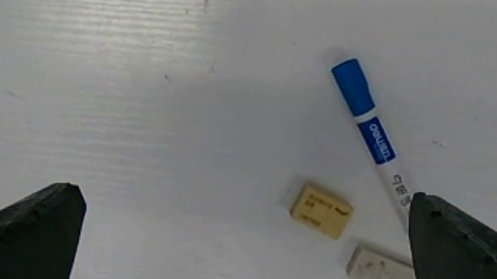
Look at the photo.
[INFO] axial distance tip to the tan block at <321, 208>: 11.5 centimetres
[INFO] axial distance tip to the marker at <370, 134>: 14.5 centimetres
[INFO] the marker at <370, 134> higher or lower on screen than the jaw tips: Higher
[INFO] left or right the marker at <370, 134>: Right
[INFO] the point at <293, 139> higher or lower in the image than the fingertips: Higher
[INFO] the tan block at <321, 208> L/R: Right
